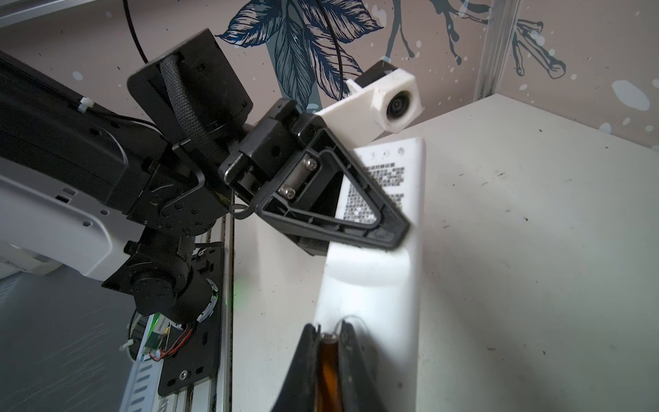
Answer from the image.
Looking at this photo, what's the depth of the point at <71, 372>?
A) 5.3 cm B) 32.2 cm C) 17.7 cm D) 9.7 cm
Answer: B
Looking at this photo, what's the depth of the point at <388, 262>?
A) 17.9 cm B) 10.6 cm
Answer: B
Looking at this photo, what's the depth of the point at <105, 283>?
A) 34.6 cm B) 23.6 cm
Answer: B
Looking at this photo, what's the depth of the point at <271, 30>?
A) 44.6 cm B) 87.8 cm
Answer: A
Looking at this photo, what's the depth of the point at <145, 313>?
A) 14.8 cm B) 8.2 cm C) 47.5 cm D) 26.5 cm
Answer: D
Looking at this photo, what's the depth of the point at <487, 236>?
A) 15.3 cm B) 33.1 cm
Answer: B
